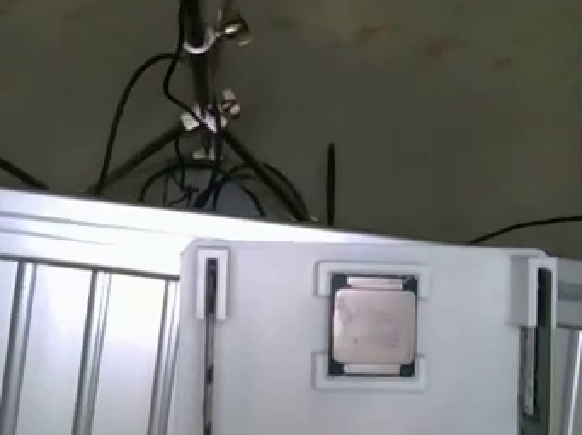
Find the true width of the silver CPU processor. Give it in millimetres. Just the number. 43
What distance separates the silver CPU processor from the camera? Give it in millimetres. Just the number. 339
